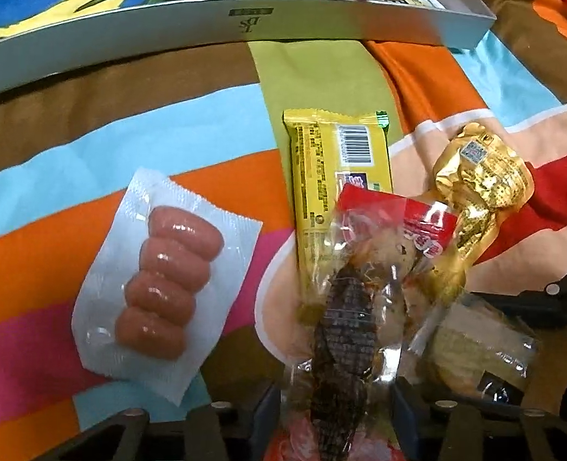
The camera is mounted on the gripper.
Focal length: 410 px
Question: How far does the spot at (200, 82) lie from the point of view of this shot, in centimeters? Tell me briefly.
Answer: It's roughly 20.6 cm from the lens.

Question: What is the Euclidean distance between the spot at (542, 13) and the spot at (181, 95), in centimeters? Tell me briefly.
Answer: 31.6 cm or so.

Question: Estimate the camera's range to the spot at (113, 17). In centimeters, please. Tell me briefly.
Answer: The spot at (113, 17) sits about 17.1 cm away.

